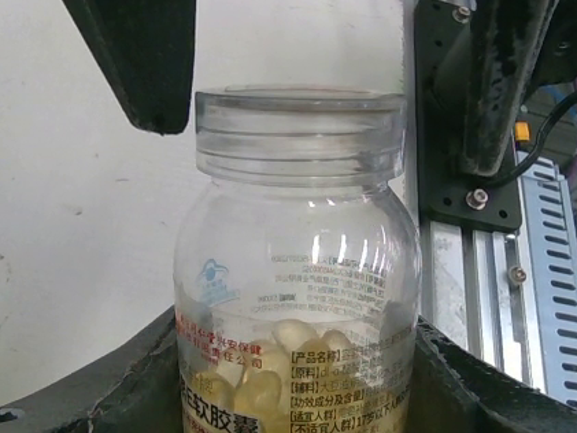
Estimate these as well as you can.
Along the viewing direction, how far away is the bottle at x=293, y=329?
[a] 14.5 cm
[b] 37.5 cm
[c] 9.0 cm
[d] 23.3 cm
[c] 9.0 cm

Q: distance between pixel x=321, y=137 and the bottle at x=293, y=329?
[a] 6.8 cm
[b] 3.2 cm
[b] 3.2 cm

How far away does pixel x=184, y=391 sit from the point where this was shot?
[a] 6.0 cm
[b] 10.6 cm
[b] 10.6 cm

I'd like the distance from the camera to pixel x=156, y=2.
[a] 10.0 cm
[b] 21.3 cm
[a] 10.0 cm

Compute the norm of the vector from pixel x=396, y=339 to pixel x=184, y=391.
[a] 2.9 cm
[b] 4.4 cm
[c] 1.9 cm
[b] 4.4 cm

